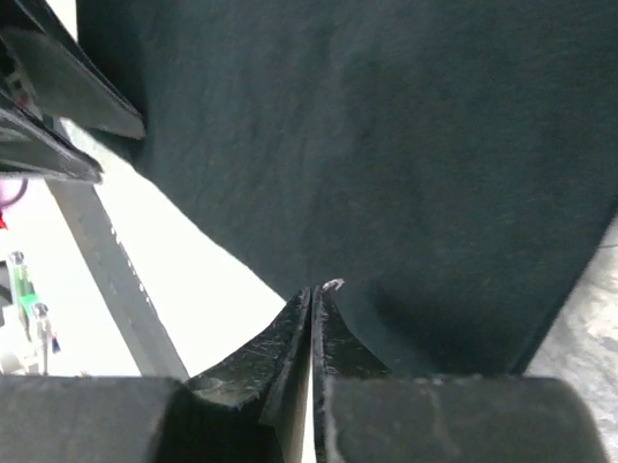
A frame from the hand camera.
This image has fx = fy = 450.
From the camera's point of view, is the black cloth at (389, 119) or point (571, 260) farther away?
the black cloth at (389, 119)
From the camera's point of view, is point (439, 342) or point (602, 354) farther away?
point (439, 342)
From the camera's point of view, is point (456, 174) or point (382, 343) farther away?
point (382, 343)
